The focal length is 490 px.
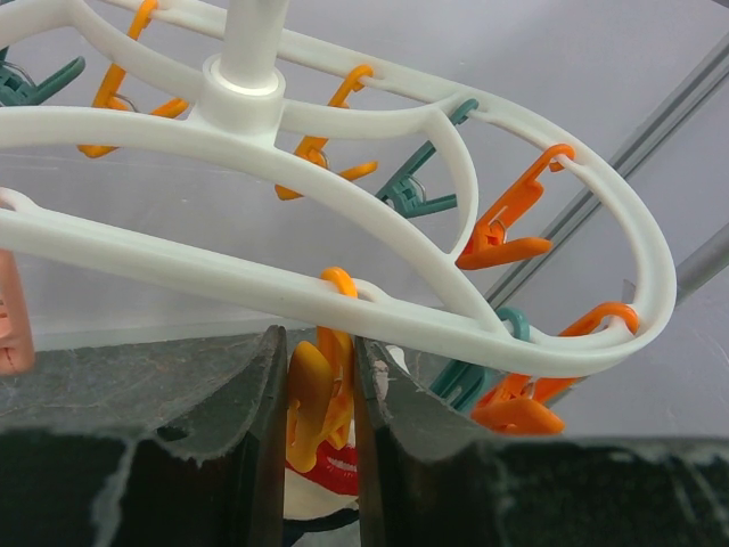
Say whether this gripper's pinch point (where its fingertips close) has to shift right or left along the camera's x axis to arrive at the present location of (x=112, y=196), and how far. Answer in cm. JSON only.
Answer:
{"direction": "left", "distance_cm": 22.6}

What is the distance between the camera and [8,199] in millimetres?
100

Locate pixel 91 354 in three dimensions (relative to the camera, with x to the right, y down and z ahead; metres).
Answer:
(-0.311, 0.093, 0.537)

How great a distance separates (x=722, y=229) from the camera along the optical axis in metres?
0.349

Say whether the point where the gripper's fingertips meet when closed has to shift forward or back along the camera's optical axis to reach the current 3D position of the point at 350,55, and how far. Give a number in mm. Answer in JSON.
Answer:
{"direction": "forward", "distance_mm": 46}

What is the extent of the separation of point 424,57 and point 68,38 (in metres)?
0.305

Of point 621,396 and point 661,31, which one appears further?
point 621,396

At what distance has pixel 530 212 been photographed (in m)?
0.761

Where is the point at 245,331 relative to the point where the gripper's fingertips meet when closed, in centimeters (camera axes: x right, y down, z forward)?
(-14.8, 5.8, 50.3)

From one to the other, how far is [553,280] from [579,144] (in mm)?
672

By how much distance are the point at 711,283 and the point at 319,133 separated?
0.659 metres

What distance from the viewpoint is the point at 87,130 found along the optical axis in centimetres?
12.2

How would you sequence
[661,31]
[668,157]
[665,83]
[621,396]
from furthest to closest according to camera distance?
[621,396]
[668,157]
[665,83]
[661,31]

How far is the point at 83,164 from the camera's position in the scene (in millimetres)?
413

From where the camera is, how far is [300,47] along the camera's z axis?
19.3cm

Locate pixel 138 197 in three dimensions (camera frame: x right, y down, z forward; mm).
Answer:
(-219, -73, 461)

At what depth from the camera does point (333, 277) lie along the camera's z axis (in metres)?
0.122

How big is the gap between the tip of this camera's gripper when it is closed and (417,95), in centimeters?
11.2

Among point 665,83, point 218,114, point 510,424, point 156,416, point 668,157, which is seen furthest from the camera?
point 668,157

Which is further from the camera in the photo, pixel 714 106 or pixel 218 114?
pixel 714 106

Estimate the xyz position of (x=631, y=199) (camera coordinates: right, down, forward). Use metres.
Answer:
(0.100, -0.028, 0.191)

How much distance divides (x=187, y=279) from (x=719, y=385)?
2.402ft

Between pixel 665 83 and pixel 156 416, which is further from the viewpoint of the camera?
pixel 665 83

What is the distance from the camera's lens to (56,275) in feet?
1.603

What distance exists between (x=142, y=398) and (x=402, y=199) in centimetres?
43.4

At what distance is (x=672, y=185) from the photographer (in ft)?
2.248

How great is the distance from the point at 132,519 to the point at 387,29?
1.547 ft
